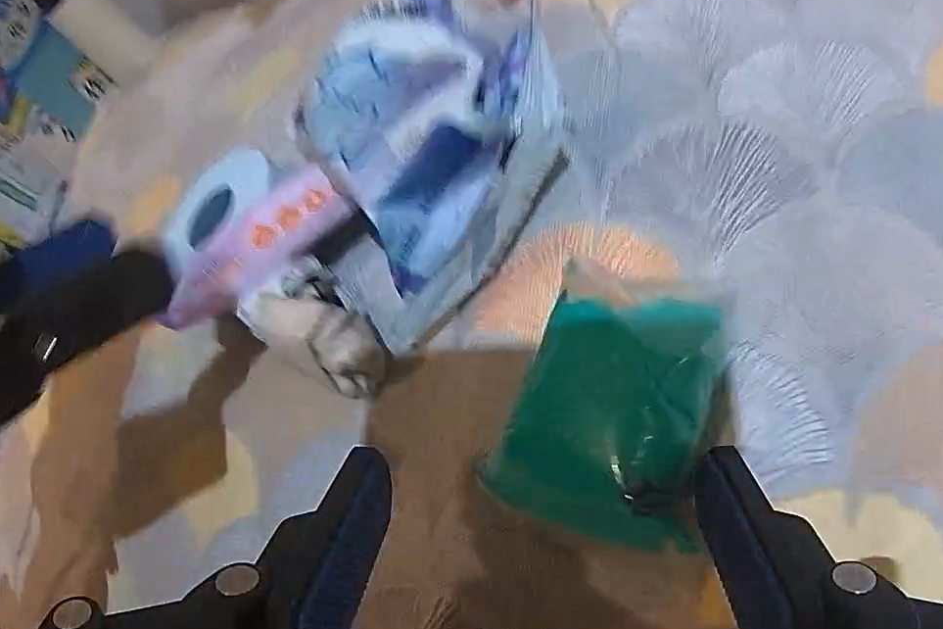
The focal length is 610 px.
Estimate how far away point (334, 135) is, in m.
0.147
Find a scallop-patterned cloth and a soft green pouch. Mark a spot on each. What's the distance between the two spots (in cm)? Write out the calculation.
Scallop-patterned cloth: pixel (923, 198), depth: about 12.6 cm
Soft green pouch: pixel (610, 413), depth: about 11.1 cm
Offset across the image: about 9.4 cm
Depth offset = 12.6 - 11.1 = 1.5 cm
Total distance = sqrt(offset across the image^2 + depth offset^2) = sqrt(9.4^2 + 1.5^2) = 9.5 cm
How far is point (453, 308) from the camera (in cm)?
16.7
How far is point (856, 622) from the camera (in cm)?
6.2
